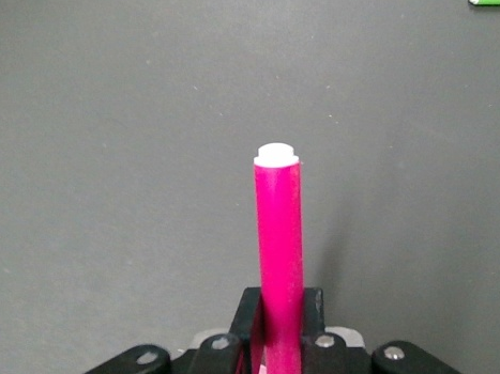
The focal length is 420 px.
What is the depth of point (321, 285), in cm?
30.1
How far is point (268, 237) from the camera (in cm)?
14.3
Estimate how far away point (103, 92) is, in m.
0.32
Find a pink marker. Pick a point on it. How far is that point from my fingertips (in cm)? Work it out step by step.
Where the fingertips would meet: at (284, 331), depth: about 16.4 cm
Pink marker: at (277, 165), depth: about 13.9 cm
Forward = object depth - fingertip depth = 13.9 - 16.4 = -2.5 cm
Right of the fingertips: about -0.1 cm
Down from the fingertips: about -6.5 cm
Straight-line distance = sqrt(forward^2 + right^2 + down^2) = sqrt((-2.5)^2 + (-0.1)^2 + (-6.5)^2) = 7.0 cm
